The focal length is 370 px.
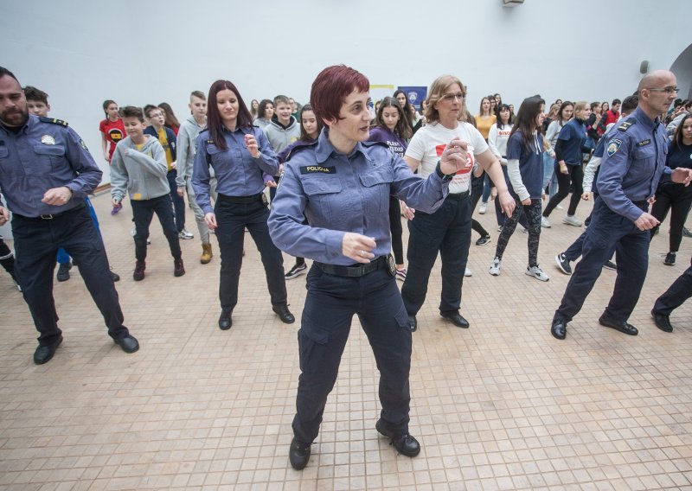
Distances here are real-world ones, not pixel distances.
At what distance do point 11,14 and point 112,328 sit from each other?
6499mm

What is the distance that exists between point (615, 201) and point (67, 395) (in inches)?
158

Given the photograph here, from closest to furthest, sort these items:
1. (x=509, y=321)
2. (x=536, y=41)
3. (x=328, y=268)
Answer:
(x=328, y=268) < (x=509, y=321) < (x=536, y=41)

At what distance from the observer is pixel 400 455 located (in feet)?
6.75

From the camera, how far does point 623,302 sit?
3072mm

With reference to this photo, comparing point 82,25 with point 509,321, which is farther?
point 82,25

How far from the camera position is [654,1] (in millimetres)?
10938

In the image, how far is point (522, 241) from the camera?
5.21 metres

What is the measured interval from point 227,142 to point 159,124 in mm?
2927

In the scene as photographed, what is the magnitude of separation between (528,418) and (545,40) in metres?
12.4

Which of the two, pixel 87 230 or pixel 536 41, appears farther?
pixel 536 41

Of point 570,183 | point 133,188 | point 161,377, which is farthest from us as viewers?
point 570,183

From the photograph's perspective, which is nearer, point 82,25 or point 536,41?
point 82,25

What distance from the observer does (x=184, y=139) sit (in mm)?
4293

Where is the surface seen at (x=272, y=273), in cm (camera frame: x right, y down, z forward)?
(-66, 25, 329)

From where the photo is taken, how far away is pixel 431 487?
188 centimetres

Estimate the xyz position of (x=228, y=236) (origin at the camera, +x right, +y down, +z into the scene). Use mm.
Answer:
(-977, -76, 3094)

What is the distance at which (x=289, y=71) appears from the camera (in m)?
10.7

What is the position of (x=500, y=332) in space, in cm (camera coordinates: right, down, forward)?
(131, 74, 314)

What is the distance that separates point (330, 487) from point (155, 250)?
441cm

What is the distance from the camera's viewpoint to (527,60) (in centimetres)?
1123

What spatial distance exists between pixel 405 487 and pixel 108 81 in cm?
1016

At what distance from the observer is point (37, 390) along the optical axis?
8.64ft
